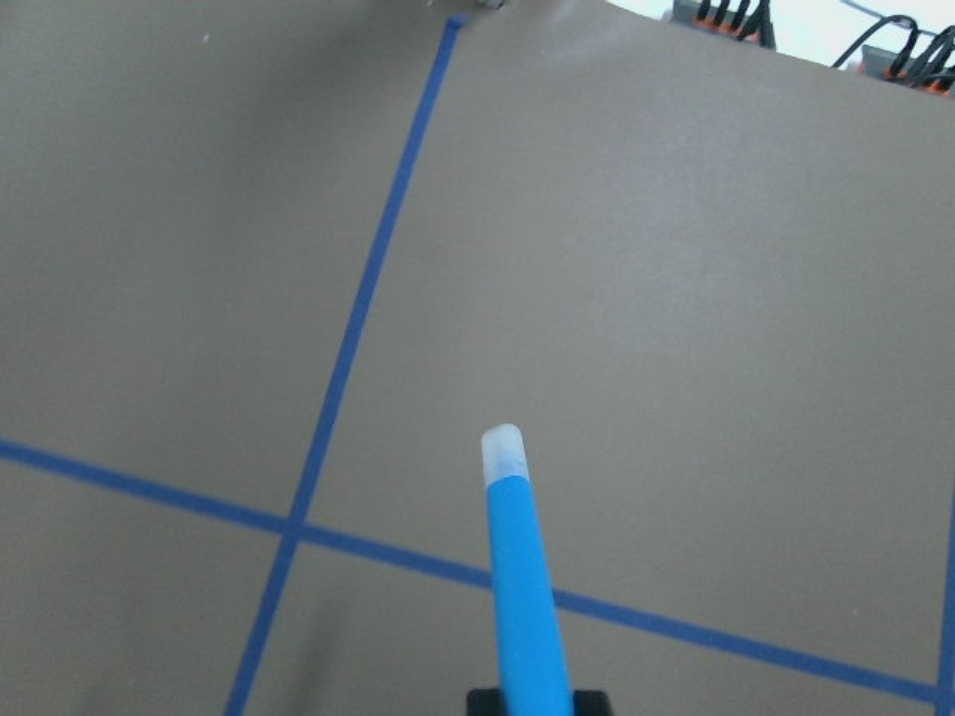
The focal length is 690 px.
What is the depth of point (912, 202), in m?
0.480
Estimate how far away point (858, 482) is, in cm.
42.9
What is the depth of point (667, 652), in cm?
39.8
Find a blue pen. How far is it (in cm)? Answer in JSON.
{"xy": [534, 685], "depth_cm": 15.0}
